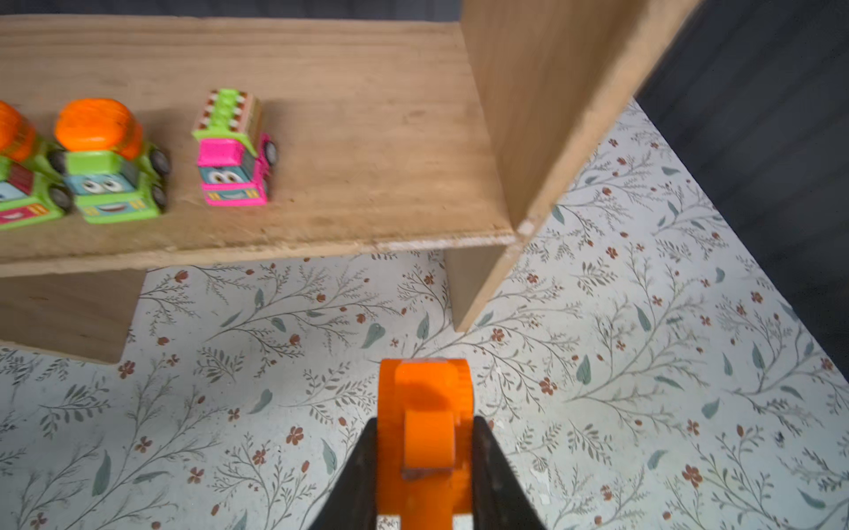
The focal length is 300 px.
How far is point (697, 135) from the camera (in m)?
0.522
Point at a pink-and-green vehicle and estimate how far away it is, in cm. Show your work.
Pixel: (237, 157)
Endpoints: (198, 153), (272, 141)
Apparent size = sqrt((272 - 198)**2 + (153 - 141)**2) = 75 px
True size ~ 3.7 cm
Depth = focal length * true size / apparent size = 300 * 3.7 / 75 = 14.8 cm
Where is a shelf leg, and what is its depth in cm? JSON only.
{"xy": [84, 332], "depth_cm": 28.9}
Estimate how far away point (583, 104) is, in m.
0.103
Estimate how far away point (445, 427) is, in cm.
7.2
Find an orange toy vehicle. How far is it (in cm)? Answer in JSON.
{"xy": [426, 470], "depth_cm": 7.3}
